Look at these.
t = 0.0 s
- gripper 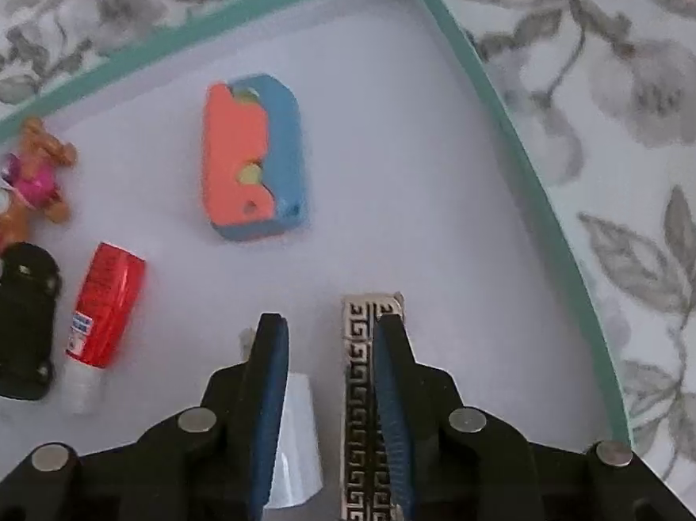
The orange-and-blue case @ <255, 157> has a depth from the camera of 19.0 cm.
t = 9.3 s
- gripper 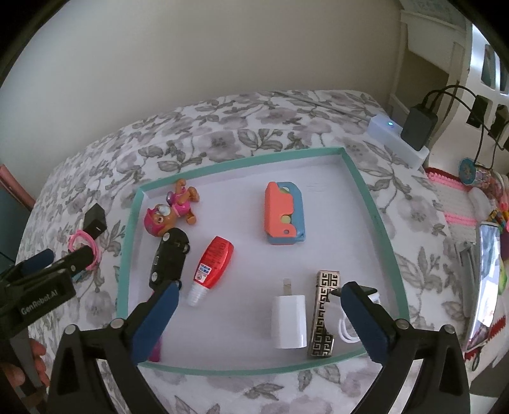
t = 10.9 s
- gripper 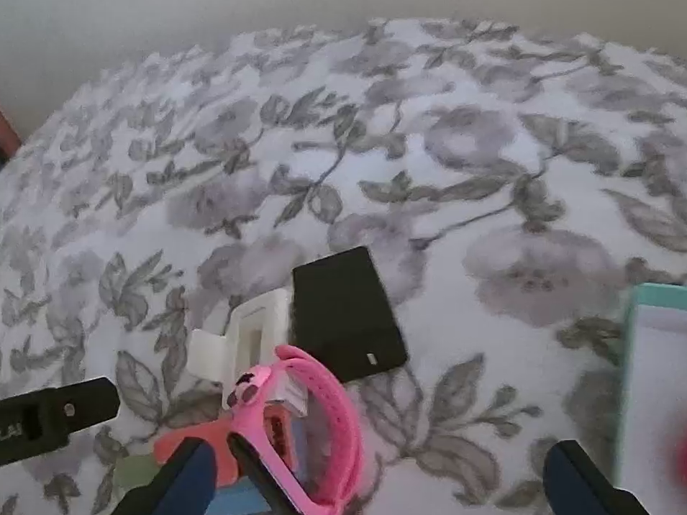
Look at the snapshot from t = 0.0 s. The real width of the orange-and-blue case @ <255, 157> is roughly 4.2 cm.
